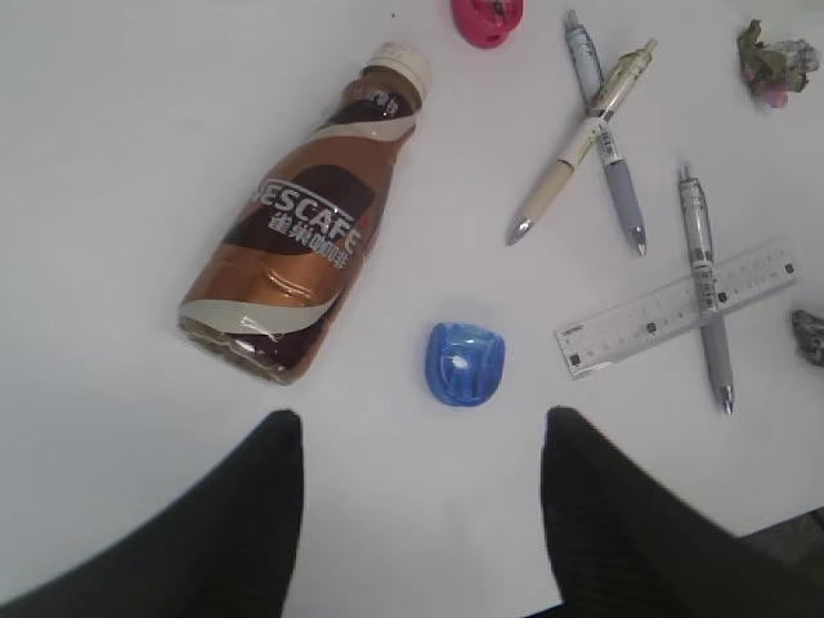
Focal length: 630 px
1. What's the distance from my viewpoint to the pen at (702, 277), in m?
Approximately 0.372 meters.
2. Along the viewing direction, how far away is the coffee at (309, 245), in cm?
Somewhere near 25.1 centimeters.
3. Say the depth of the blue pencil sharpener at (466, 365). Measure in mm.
It's 305 millimeters away.
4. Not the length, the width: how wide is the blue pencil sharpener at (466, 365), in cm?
The blue pencil sharpener at (466, 365): about 3.8 centimeters.
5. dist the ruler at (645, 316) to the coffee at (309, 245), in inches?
Approximately 8.2 inches.
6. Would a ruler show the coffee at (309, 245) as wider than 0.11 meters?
no
